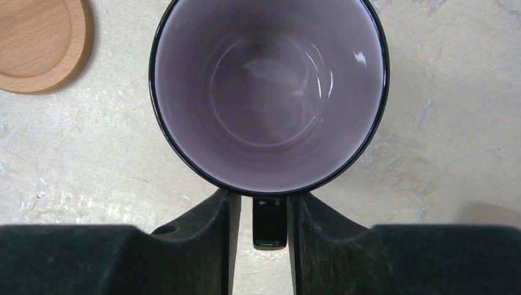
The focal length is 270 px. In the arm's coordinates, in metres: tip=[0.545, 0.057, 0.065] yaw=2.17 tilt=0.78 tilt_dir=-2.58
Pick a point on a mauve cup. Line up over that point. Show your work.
Mauve cup: at (270, 67)
Going straight down, the gripper lands at: (262, 179)
Gap right in the picture: about 0.005 m
Gap up in the picture: about 0.067 m
Picture right, in the arm's axes = (cos(yaw), sin(yaw)) = (cos(2.17), sin(2.17)) = (-0.564, 0.826)
Picture up, in the arm's axes = (-sin(yaw), cos(yaw)) = (-0.826, -0.564)
Move = gap right * picture right + gap up * picture up = 0.005 * (-0.564, 0.826) + 0.067 * (-0.826, -0.564) = (-0.058, -0.034) m
Goal = tip + move = (0.545, 0.057) + (-0.058, -0.034) = (0.487, 0.023) m
Length of the move = sqrt((-0.058)^2 + (-0.034)^2) = 0.067 m
Lined up to begin with (within 0.02 m)? 0.067 >= 0.02, so no
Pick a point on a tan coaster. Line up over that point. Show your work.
Tan coaster: at (46, 26)
Going straight down, the gripper lands at: (262, 179)
Gap right in the picture: about -0.139 m
Gap up in the picture: about 0.094 m
Picture right, in the arm's axes = (cos(yaw), sin(yaw)) = (cos(2.17), sin(2.17)) = (-0.564, 0.826)
Picture up, in the arm's axes = (-sin(yaw), cos(yaw)) = (-0.826, -0.564)
Move = gap right * picture right + gap up * picture up = -0.139 * (-0.564, 0.826) + 0.094 * (-0.826, -0.564) = (0.001, -0.168) m
Goal = tip + move = (0.545, 0.057) + (0.001, -0.168) = (0.546, -0.111) m
Length of the move = sqrt(0.001^2 + (-0.168)^2) = 0.168 m
Lined up to begin with (within 0.02 m)? 0.168 >= 0.02, so no
